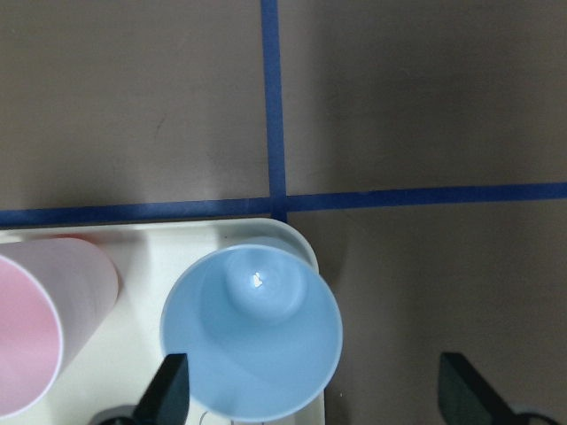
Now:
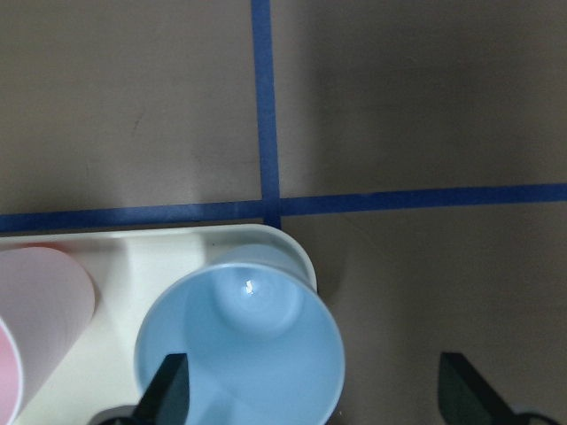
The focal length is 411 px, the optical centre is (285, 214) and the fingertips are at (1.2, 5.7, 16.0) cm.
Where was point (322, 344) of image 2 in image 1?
[323, 326]
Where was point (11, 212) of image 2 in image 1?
[44, 206]
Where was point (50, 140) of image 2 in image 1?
[81, 142]
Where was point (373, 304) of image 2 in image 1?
[371, 293]
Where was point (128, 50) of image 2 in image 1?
[151, 62]
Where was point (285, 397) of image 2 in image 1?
[289, 373]
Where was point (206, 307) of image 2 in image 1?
[220, 294]
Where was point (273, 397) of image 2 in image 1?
[278, 372]
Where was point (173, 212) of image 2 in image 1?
[189, 208]
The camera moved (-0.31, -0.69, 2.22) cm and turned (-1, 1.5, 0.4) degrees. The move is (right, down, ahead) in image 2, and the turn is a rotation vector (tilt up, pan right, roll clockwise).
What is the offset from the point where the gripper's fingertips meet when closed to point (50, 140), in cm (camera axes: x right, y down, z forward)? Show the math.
In image 1: (81, 142)
Lens distortion: small
Corrected for the turn = (81, 142) rotated by (1, -1.5, -0.4) degrees = (66, 135)
Disparity in x = 66 - 50 = 16 px
Pixels from centre = 66 - 285 = -219 px
Depth = (focal length * move right - pixels from centre * move ahead) / disparity = (411 * (-0.31) - (-219) * 2.22) / 16 = (-127.41 - (-486.18)) / 16 = 358.77 / 16 = 22.4 cm
Right of the camera = (x - centre x) * depth / focal length = (50 - 285) * 22.4 / 411 = -12.8 cm
Down from the camera = (y - centre y) * depth / focal length = (140 - 214) * 22.4 / 411 = -4.0 cm
Offset = (right, down, depth) - fingertips = (-12.8, -4.0, 22.4) - (1.2, 5.7, 16.0) = (-14.0, -9.7, 6.4) cm
Would the fingertips close on that exact spot? no
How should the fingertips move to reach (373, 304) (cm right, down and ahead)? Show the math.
In image 1: (371, 293)
Lens distortion: small
Corrected for the turn = (371, 293) rotated by (1, -1.5, -0.4) degrees = (360, 285)
Disparity in y = 285 - 304 = -19 px
Pixels from centre = 285 - 214 = 71 px
Depth = (focal length * move down - pixels from centre * move ahead) / disparity = (411 * (-0.69) - 71 * 2.22) / (-19) = (-283.59 - 157.62) / (-19) = -441.21 / (-19) = 23.2 cm
Right of the camera = (x - centre x) * depth / focal length = (373 - 285) * 23.2 / 411 = 5.0 cm
Down from the camera = (y - centre y) * depth / focal length = (304 - 214) * 23.2 / 411 = 5.1 cm
Offset = (right, down, depth) - fingertips = (5.0, 5.1, 23.2) - (1.2, 5.7, 16.0) = (3.8, -0.6, 7.2) cm
Would the fingertips close on that exact spot? no
